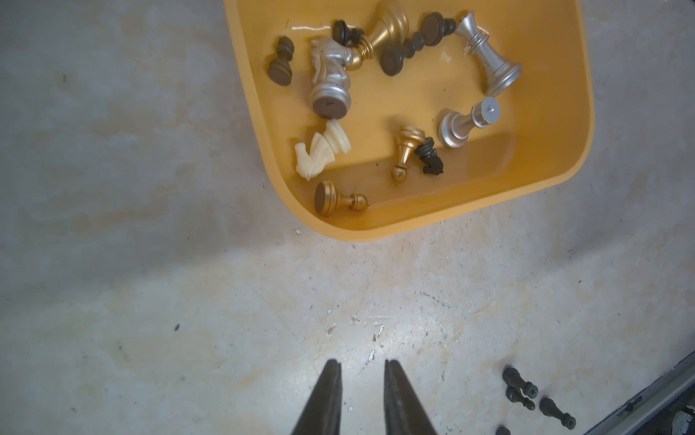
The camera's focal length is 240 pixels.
the black pawn located at 278,68 distance along gripper axis - 13.2 centimetres
the black pawn located at 278,68 offset from gripper (L/R) - 5.1 centimetres left
